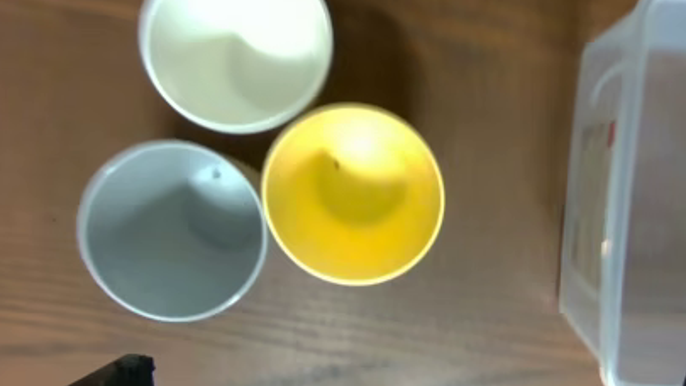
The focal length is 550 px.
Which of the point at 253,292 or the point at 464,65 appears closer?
the point at 464,65

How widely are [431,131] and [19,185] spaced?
22.6 cm

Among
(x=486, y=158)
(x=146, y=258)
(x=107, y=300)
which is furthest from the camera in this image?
(x=107, y=300)

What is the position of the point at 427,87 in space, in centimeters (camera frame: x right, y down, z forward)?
(4.8, -5.9, 30.2)

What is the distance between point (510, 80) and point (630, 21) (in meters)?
0.094

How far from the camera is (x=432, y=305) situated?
1.033 feet

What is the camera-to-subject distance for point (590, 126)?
0.262 metres

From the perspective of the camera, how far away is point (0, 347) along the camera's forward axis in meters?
0.332

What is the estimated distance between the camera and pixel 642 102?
0.294m

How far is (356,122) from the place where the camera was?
9.91 inches

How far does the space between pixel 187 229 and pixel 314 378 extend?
0.111m

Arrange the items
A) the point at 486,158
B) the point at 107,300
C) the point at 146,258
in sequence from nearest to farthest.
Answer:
the point at 146,258
the point at 486,158
the point at 107,300

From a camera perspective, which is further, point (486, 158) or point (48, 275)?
point (48, 275)

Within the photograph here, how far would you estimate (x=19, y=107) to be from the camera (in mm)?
317

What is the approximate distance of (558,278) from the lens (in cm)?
30.8

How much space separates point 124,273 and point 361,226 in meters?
0.116

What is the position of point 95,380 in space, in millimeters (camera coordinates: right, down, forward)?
(-36, 28, 86)

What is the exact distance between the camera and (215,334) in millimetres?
324

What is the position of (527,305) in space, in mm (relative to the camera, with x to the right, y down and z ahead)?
(108, 66, 311)

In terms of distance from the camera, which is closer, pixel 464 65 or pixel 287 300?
pixel 464 65

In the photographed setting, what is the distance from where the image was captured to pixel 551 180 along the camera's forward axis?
0.993 ft

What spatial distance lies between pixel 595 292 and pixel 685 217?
0.128m

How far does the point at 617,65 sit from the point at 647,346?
0.584 ft
